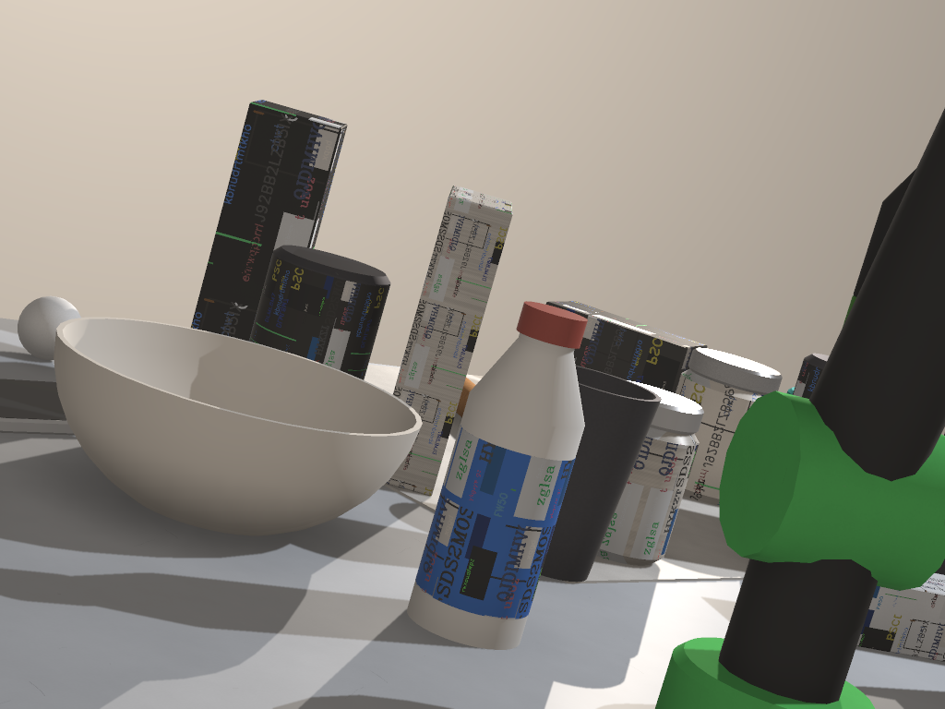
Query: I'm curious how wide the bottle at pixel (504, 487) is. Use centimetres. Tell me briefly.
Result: 5.3 cm
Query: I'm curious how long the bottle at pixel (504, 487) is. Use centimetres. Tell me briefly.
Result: My estimate is 15.6 cm.
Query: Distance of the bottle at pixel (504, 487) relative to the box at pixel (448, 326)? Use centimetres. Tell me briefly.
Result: About 25.8 cm apart.
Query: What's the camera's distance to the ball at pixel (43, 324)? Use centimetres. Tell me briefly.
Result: The depth is 114.0 cm.
